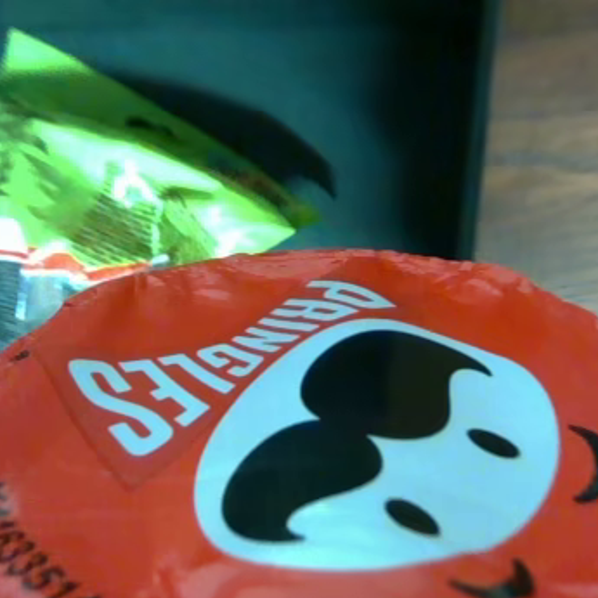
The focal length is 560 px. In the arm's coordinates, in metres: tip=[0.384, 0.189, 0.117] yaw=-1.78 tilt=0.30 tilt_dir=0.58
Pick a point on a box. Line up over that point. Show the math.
Box: at (337, 85)
Where the gripper would land: (386, 329)
Gap right in the picture ≈ -0.020 m
Gap up in the picture ≈ 0.090 m
Picture right, in the arm's axes = (cos(yaw), sin(yaw)) = (cos(-1.78), sin(-1.78)) = (-0.208, -0.978)
Picture up, in the arm's axes = (-sin(yaw), cos(yaw)) = (0.978, -0.208)
Move = gap right × picture right + gap up × picture up = -0.020 × (-0.208, -0.978) + 0.090 × (0.978, -0.208) = (0.092, 0.001) m
New position = tip + move = (0.384, 0.189) + (0.092, 0.001) = (0.476, 0.190) m
Length of the move = √(0.092² + 0.001²) = 0.092 m
Lined up before the move (within 0.02 m)? 0.092 ≥ 0.02, so no
